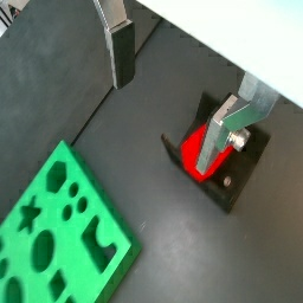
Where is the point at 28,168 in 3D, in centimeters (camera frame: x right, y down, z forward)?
(-26.7, 2.7, 41.2)

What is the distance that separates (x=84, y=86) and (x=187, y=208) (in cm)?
30.6

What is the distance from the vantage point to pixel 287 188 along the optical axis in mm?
275

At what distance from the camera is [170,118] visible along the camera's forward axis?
1.235 ft

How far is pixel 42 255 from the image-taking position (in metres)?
0.35

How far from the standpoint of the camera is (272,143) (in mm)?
301

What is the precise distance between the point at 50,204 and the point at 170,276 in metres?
0.24

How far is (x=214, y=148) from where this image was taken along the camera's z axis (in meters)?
0.11

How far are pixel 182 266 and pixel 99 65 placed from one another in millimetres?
361

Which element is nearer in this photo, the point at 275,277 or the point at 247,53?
the point at 247,53

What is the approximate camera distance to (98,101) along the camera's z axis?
1.449 ft

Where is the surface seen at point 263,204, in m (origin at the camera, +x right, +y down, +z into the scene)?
(0.176, 0.059, 0.279)

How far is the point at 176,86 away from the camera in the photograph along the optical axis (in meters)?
0.40

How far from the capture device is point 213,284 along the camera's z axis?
0.885 feet

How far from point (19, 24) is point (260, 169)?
502 mm

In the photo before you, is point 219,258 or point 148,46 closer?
point 219,258

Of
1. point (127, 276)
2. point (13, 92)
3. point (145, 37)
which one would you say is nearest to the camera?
point (127, 276)
